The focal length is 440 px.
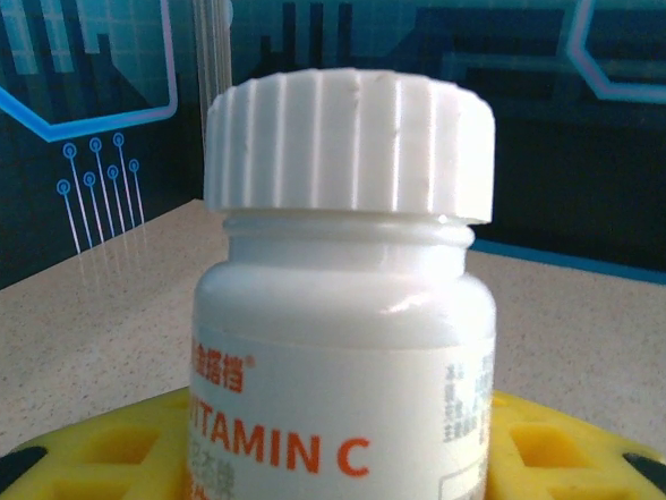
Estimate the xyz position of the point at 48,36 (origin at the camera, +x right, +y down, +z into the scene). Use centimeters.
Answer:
(-30.3, -22.6, 45.3)

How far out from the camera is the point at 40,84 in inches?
17.92

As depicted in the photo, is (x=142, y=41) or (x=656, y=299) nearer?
(x=656, y=299)

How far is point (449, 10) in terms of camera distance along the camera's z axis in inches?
21.68

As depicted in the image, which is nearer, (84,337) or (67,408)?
(67,408)

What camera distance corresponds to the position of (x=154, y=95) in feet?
1.988

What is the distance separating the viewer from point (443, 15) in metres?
0.555

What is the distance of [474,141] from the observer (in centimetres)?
5.2

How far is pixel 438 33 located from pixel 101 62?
16.64 inches

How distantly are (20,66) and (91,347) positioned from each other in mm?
297

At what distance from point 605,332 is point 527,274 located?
120mm

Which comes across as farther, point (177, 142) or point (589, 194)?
point (177, 142)

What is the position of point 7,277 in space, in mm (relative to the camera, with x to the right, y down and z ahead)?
(-349, 29, 460)

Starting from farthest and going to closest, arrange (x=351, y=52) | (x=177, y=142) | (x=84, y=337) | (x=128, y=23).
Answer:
(x=177, y=142) → (x=351, y=52) → (x=128, y=23) → (x=84, y=337)

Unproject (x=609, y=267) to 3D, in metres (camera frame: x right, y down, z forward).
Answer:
(0.366, 0.022, 0.586)

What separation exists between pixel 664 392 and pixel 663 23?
1.289 ft

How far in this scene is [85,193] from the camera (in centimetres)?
53.3

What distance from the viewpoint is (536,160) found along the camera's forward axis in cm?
57.9

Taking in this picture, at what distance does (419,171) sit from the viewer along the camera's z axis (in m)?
0.048

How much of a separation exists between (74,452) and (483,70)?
23.91 inches

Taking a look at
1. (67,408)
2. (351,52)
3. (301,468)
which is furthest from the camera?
(351,52)

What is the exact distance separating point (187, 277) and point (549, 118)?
19.03 inches

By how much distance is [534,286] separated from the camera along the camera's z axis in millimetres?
510
